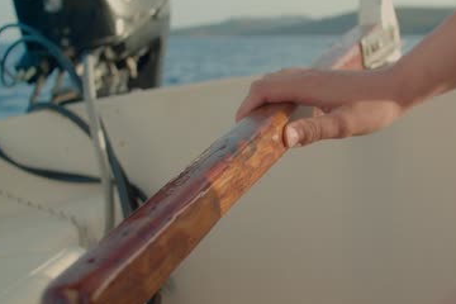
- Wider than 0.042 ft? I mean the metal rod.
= Yes
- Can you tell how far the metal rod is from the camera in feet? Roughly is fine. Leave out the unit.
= 6
